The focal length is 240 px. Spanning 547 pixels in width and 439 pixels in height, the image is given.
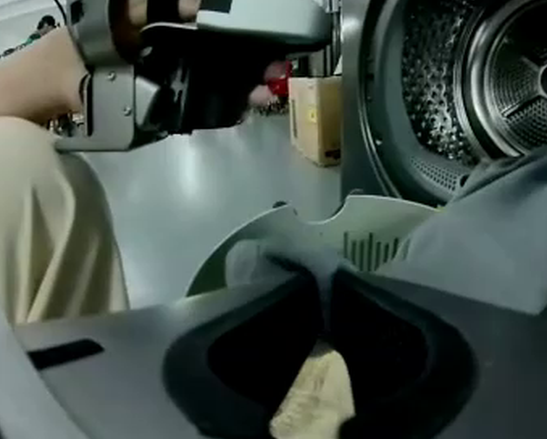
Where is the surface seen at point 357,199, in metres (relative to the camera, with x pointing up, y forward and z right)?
(0.027, 0.355, 0.126)

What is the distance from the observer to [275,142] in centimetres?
175.0

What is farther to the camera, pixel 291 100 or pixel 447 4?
pixel 291 100

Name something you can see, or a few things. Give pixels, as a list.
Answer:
- cloth (518, 220)

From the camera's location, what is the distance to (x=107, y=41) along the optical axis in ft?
0.33

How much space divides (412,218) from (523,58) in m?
0.58

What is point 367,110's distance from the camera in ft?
1.24

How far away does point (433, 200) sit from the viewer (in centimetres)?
31.8

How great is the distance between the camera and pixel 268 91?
0.15 m

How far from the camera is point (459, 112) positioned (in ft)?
1.75

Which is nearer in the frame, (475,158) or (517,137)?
(517,137)

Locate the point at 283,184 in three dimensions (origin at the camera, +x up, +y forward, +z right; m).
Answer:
(0.159, 1.131, 0.043)

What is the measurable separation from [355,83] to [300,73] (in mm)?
2931

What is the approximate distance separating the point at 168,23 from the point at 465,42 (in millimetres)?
760

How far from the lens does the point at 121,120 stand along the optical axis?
12.7cm

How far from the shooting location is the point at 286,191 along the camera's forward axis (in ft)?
3.53

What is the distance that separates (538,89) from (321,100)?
0.91 meters

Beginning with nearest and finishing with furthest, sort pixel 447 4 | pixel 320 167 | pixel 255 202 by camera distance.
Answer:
pixel 447 4 → pixel 255 202 → pixel 320 167
